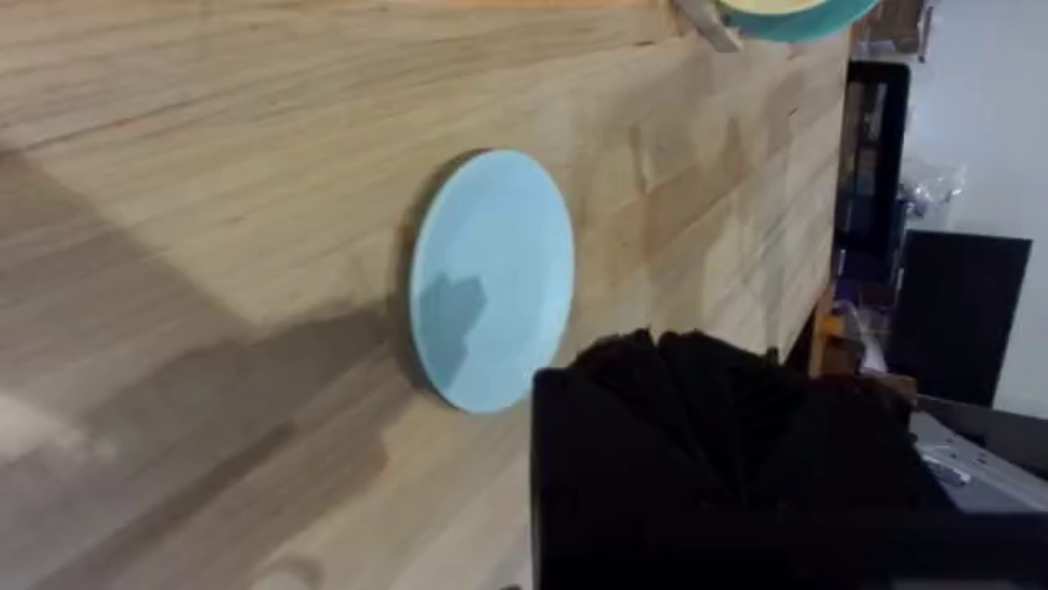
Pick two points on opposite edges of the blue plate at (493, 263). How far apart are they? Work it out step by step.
Real span ≈ 11.3 cm
Opposite edges: (492, 151), (492, 410)
Span in the image = 410 − 151 = 259 px
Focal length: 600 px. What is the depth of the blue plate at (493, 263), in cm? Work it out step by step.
Distance = focal length × real span / span in the image = 600 × 11.3 / 259 = 26.2 cm
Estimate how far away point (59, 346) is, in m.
0.14
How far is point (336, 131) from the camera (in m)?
0.19
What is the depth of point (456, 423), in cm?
26.1
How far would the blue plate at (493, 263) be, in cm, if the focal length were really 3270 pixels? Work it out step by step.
Distance = focal length × real span / span in the image = 3270 × 11.3 / 259 = 142.7 cm
